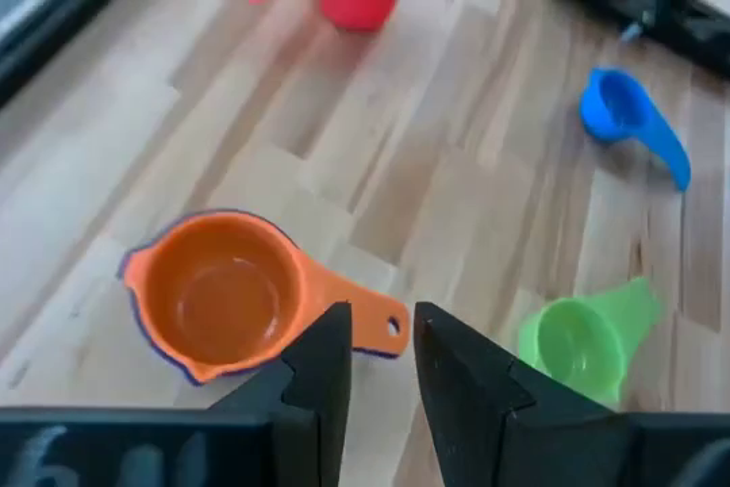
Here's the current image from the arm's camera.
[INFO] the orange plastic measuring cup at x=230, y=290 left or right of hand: left
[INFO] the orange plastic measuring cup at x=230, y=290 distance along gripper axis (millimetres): 141
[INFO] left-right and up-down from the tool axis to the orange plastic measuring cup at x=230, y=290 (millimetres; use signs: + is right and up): -82, -58
